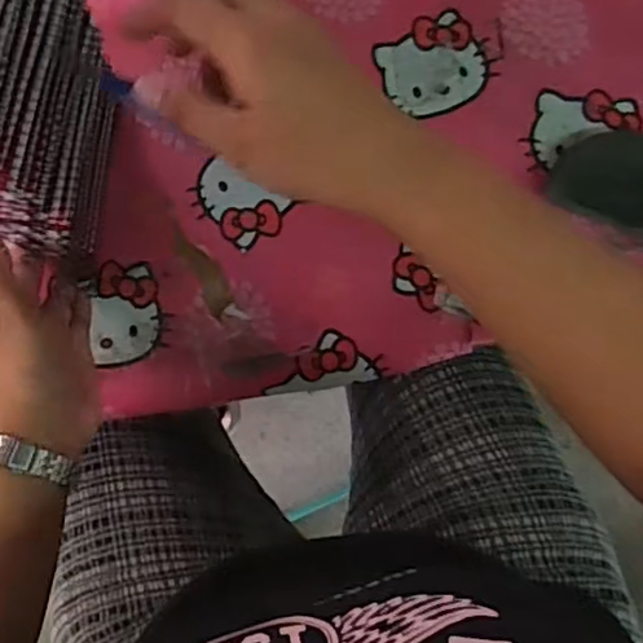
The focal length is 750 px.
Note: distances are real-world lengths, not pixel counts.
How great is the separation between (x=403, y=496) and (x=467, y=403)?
3.21 inches

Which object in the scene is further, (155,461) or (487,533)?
(155,461)

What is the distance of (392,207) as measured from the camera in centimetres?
31.7

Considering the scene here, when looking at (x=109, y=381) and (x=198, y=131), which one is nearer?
(x=198, y=131)

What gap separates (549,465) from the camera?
1.754ft

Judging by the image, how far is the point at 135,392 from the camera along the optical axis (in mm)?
520

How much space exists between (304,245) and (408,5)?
198 millimetres

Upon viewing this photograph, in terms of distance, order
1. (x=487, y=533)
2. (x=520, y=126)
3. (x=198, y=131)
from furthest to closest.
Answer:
(x=520, y=126)
(x=487, y=533)
(x=198, y=131)

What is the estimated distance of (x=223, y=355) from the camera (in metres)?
0.520

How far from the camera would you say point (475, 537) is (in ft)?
1.641

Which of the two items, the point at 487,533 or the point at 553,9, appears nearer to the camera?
the point at 487,533

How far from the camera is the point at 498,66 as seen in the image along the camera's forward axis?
0.558 meters

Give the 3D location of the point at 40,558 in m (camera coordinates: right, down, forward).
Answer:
(-0.148, 0.125, 0.391)

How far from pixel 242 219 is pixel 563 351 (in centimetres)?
28.6

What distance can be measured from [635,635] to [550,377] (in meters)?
0.270

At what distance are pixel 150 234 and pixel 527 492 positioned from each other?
12.54 inches

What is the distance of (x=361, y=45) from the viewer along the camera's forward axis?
1.830 ft

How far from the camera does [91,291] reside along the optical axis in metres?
0.527

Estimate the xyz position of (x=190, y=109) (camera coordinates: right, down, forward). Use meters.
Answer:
(-0.057, -0.093, 0.329)

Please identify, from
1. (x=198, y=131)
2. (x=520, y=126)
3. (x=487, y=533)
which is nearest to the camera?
(x=198, y=131)

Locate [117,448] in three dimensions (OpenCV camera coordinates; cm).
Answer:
(-15.6, 9.7, 56.8)

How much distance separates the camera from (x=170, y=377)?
20.49 inches

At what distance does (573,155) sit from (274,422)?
790mm
